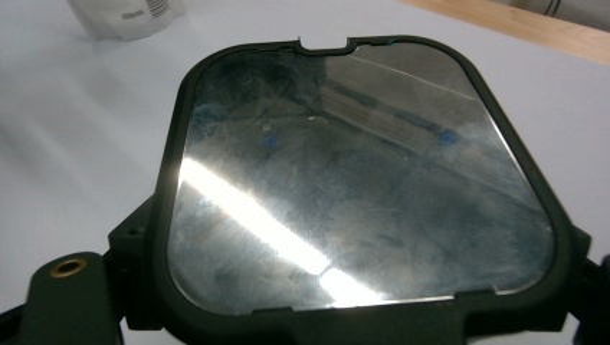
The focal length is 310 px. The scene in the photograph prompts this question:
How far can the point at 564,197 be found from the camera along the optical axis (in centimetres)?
18.9

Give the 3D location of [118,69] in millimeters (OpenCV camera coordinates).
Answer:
(-168, -93, 281)

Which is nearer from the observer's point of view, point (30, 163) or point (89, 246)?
point (89, 246)

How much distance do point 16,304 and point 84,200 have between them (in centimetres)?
6.4

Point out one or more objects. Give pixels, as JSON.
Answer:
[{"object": "dark-rimmed shiny lid", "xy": [360, 173]}]

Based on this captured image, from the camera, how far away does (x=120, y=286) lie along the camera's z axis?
2.72 inches

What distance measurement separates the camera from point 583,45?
303 millimetres

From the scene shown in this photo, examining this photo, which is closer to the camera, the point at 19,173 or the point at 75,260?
the point at 75,260

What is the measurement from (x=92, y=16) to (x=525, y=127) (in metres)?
0.378

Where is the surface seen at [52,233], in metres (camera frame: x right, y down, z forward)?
(-0.154, 0.038, 0.190)

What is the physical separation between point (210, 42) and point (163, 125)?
0.361 ft

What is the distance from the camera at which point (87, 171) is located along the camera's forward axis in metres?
0.216

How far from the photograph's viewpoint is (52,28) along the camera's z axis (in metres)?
0.325

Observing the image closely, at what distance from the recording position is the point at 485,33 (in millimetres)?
290

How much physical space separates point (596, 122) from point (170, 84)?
1.077ft

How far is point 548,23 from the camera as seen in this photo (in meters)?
0.326

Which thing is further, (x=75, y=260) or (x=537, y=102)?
(x=537, y=102)

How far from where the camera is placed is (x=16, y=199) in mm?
205
